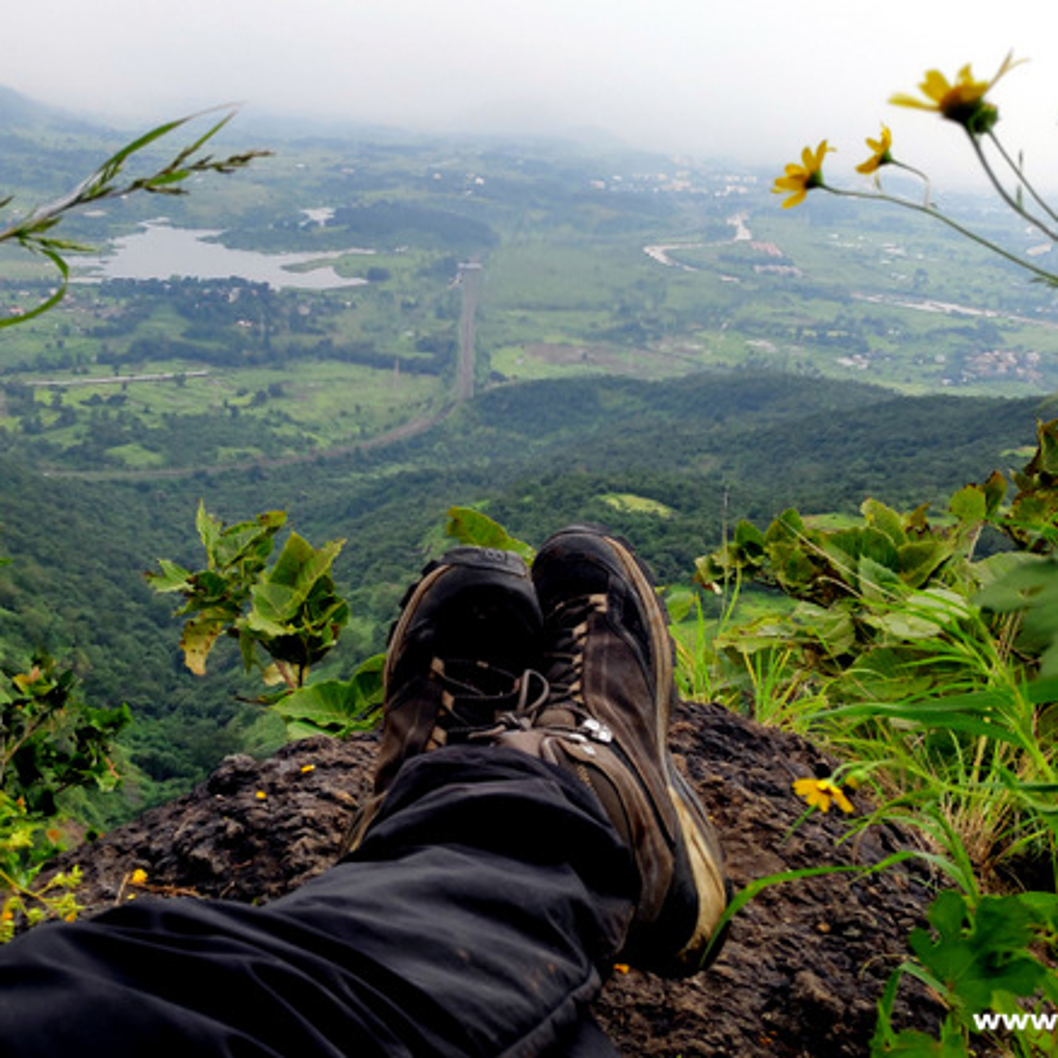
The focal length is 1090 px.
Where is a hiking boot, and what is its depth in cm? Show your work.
Pixel: (626, 737)
Edge pixels: (568, 530), (689, 969)
Size in pixels = √((689 − 568)² + (969 − 530)²) = 455 px
Physical size ≈ 32.0 cm
Depth = focal length × physical size / size in pixels = 1090 × 32.0 / 455 = 76.7 cm
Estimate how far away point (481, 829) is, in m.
0.589
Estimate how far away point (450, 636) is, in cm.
88.6
